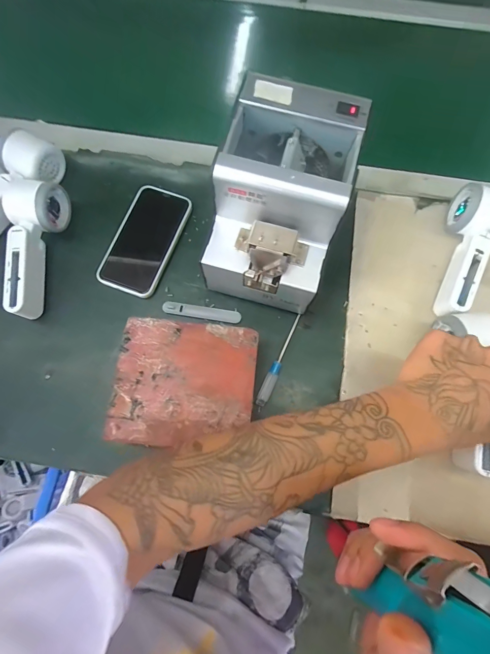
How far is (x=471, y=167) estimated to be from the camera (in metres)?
0.639

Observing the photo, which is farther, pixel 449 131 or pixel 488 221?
pixel 449 131

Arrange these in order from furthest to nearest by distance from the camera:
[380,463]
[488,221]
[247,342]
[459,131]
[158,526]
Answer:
[459,131] > [488,221] > [247,342] > [380,463] > [158,526]

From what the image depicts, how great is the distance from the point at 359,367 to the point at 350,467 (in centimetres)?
16.0

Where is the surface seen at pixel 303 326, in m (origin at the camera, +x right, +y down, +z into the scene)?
(0.071, 0.000, 0.406)

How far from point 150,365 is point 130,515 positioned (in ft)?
0.507

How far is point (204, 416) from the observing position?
337mm

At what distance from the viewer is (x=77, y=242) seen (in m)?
0.421

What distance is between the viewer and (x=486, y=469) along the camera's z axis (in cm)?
32.9

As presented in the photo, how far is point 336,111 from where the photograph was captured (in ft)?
1.022

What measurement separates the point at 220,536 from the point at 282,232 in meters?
0.259

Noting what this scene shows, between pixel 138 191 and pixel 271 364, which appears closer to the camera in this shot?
pixel 271 364

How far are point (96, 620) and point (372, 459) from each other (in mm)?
201

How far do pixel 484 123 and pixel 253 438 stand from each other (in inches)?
27.81

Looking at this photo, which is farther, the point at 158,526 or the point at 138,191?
the point at 138,191

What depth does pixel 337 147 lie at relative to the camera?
1.097 feet

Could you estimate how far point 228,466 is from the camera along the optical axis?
0.787ft

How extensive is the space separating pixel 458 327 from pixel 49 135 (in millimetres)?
553

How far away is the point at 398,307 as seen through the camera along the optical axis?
1.357ft

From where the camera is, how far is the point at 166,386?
1.127 feet

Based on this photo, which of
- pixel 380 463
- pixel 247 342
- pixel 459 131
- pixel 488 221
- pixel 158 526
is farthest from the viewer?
pixel 459 131

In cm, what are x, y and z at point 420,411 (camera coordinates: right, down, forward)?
(13.9, 6.7, 26.6)

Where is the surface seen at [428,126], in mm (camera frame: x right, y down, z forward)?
(348, -380, 637)
